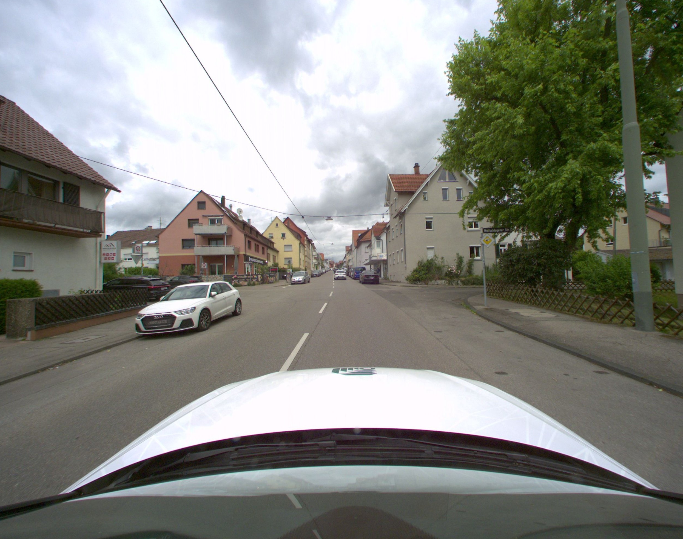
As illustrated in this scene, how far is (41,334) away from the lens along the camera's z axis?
25.7ft

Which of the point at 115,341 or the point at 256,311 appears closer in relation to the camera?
the point at 115,341

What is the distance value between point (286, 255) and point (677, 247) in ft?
184

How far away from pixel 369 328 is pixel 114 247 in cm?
1388

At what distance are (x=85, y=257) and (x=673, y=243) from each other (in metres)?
25.0

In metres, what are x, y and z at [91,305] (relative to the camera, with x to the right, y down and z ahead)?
(-8.68, 1.24, 9.58)

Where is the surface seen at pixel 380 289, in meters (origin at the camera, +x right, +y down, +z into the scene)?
(2.98, 1.50, 19.86)

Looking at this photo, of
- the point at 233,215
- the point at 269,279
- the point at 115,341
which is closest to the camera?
the point at 115,341

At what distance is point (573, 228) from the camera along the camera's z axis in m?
9.79

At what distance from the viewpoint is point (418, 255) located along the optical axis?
26.0 metres

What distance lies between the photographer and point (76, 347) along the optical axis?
264 inches

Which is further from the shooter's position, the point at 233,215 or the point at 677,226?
the point at 233,215

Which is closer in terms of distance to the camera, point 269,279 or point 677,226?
point 677,226

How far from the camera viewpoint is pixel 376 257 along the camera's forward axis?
1592 inches

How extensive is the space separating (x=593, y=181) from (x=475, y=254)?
19.4 meters

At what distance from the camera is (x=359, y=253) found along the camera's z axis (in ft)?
236

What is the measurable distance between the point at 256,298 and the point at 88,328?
8971mm

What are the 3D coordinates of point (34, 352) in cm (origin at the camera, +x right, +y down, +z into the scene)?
(-715, 193, 649)

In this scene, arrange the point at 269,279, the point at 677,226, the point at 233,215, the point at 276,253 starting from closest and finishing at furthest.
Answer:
1. the point at 677,226
2. the point at 269,279
3. the point at 233,215
4. the point at 276,253

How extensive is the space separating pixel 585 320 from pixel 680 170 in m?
8.38

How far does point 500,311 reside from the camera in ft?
28.3

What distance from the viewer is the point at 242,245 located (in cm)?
3742

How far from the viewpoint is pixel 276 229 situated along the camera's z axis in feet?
198
